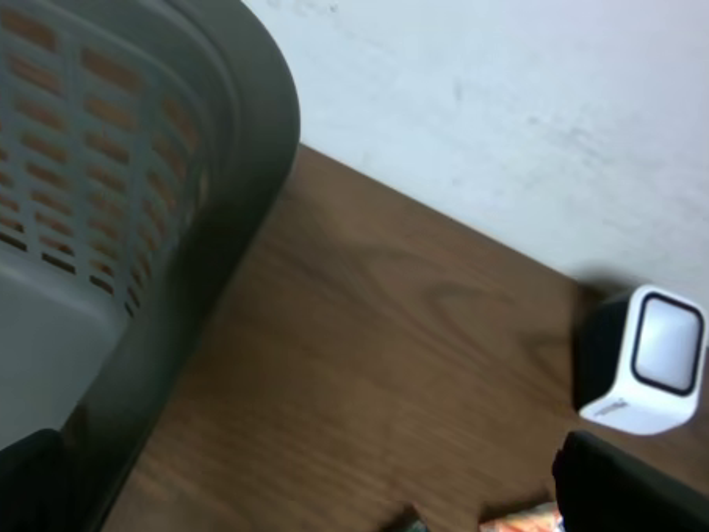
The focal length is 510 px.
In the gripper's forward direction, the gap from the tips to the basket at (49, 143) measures 18 centimeters.
